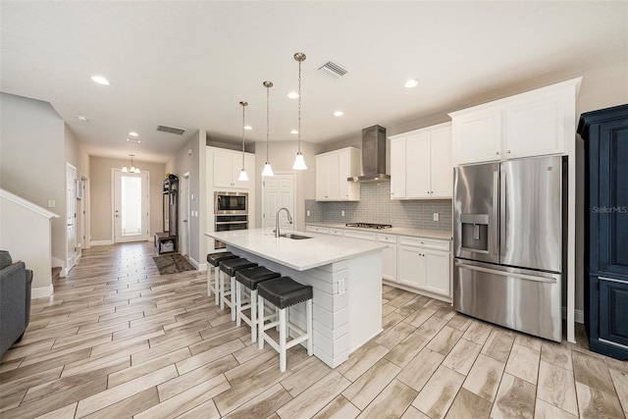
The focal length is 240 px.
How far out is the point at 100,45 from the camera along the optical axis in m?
2.16

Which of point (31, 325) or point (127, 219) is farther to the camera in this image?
point (127, 219)

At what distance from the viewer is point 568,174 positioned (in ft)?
7.70

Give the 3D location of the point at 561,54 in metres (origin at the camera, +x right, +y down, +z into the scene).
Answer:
(2.37, -1.48, 2.31)

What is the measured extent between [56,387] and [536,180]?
176 inches

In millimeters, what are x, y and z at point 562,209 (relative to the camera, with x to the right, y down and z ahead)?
(2407, 0, 2338)

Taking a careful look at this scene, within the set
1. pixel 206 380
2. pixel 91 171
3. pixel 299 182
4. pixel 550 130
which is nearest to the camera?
pixel 206 380

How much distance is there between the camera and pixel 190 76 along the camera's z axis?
2684mm

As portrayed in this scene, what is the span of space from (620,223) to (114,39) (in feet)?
15.2

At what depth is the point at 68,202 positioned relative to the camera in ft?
15.1

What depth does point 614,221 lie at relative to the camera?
2.10 m

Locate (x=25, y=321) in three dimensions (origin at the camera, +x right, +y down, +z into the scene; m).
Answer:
(-2.74, 1.06, 2.29)

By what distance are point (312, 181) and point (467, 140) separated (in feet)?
10.9

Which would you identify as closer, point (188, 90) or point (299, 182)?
point (188, 90)

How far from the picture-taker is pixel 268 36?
6.74 ft

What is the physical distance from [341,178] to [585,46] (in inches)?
138

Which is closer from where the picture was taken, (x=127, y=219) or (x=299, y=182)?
(x=299, y=182)

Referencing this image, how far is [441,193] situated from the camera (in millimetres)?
3473

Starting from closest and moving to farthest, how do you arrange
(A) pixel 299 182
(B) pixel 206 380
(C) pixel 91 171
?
(B) pixel 206 380 → (A) pixel 299 182 → (C) pixel 91 171

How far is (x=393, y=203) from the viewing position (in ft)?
14.8

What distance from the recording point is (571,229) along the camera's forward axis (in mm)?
2316

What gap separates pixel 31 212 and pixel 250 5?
402 cm

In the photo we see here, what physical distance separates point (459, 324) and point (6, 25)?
498cm
